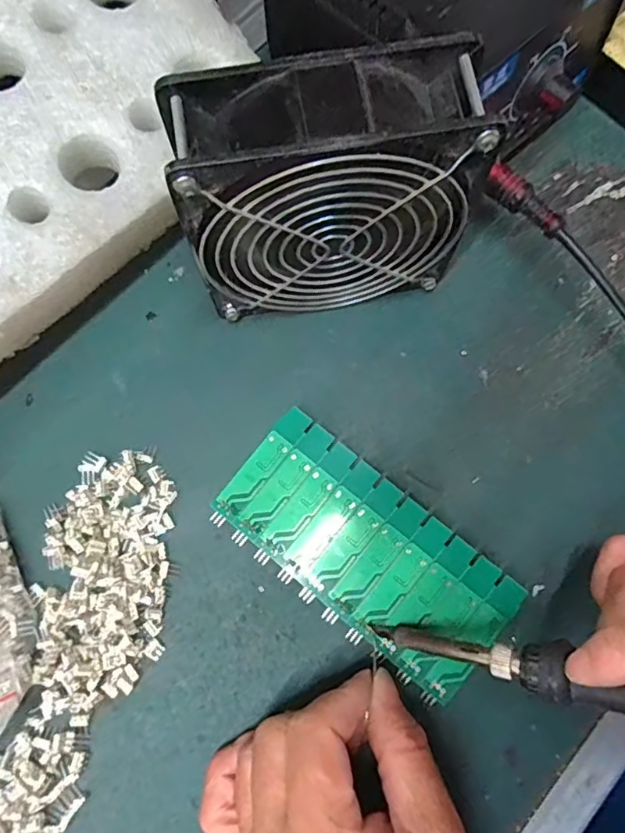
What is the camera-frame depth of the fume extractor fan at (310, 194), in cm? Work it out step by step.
Edges: (166, 183), (506, 130)
Real size parallel to the image plane ≈ 15.1 cm
Apparent size = sqrt((506 - 166)^2 + (183 - 130)^2) = 344 px
Focal length ≈ 560 px
Depth = focal length * real size / apparent size = 560 * 15.1 / 344 = 24.6 cm
